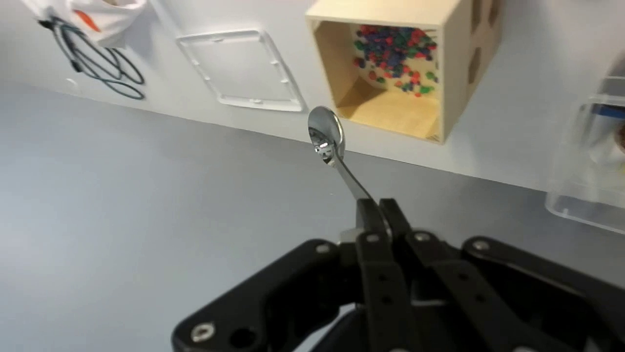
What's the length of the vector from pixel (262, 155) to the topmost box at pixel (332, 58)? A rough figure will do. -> 663 millimetres.
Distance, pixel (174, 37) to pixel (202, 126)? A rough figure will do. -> 379 millimetres.
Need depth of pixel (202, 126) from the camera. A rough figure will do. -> 1267 millimetres.
